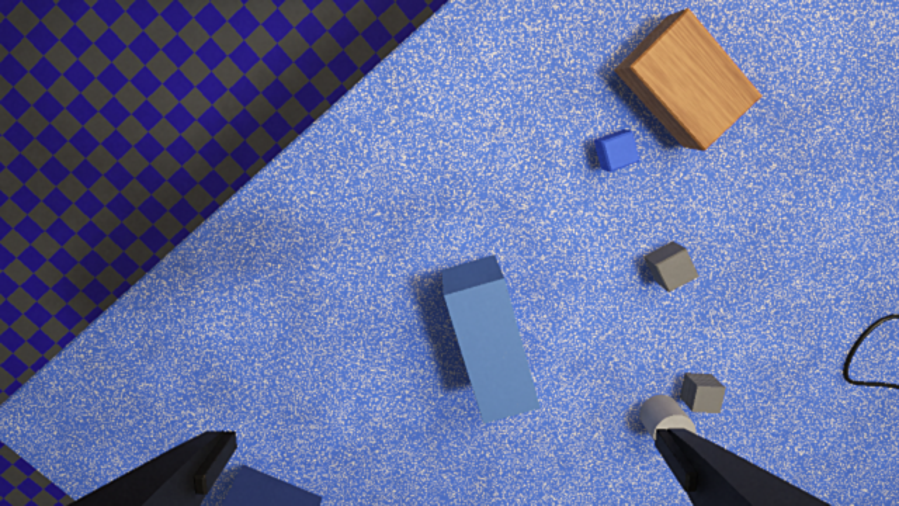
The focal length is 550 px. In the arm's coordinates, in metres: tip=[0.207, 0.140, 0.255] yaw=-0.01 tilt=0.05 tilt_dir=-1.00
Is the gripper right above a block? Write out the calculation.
Block: at (489, 339)
Going straight down, the gripper lands at: (435, 200)
Error right in the image ≈ 0.034 m
Error up in the image ≈ -0.082 m
Image right, in the arm's axes = (cos(yaw), sin(yaw)) = (cos(-0.01), sin(-0.01)) = (1.000, -0.010)
Image up, in the arm's axes = (-sin(yaw), cos(yaw)) = (0.010, 1.000)
Move = error right × image right + error up × image up = 0.034 × (1.000, -0.010) + (-0.082) × (0.010, 1.000) = (0.033, -0.082) m
Goal = tip + move = (0.207, 0.140) + (0.033, -0.082) = (0.240, 0.058) m
Distance to move = √(0.033² + (-0.082)²) = 0.088 m
Lined up (within 0.02 m)? 0.088 ≥ 0.02, so no
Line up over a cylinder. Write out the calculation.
Cylinder: at (663, 415)
Going straight down, the gripper lands at: (435, 200)
Error right in the image ≈ 0.169 m
Error up in the image ≈ -0.158 m
Image right, in the arm's axes = (cos(yaw), sin(yaw)) = (cos(-0.01), sin(-0.01)) = (1.000, -0.010)
Image up, in the arm's axes = (-sin(yaw), cos(yaw)) = (0.010, 1.000)
Move = error right × image right + error up × image up = 0.169 × (1.000, -0.010) + (-0.158) × (0.010, 1.000) = (0.167, -0.160) m
Goal = tip + move = (0.207, 0.140) + (0.167, -0.160) = (0.374, -0.020) m
Distance to move = √(0.167² + (-0.160)²) = 0.231 m
Lined up before moving (within 0.02 m)? 0.231 ≥ 0.02, so no
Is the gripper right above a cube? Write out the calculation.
Cube: at (703, 392)
Going straight down, the gripper lands at: (435, 200)
Error right in the image ≈ 0.199 m
Error up in the image ≈ -0.143 m
Image right, in the arm's axes = (cos(yaw), sin(yaw)) = (cos(-0.01), sin(-0.01)) = (1.000, -0.010)
Image up, in the arm's axes = (-sin(yaw), cos(yaw)) = (0.010, 1.000)
Move = error right × image right + error up × image up = 0.199 × (1.000, -0.010) + (-0.143) × (0.010, 1.000) = (0.198, -0.145) m
Goal = tip + move = (0.207, 0.140) + (0.198, -0.145) = (0.405, -0.005) m
Distance to move = √(0.198² + (-0.145)²) = 0.245 m
Lined up (within 0.02 m)? 0.245 ≥ 0.02, so no
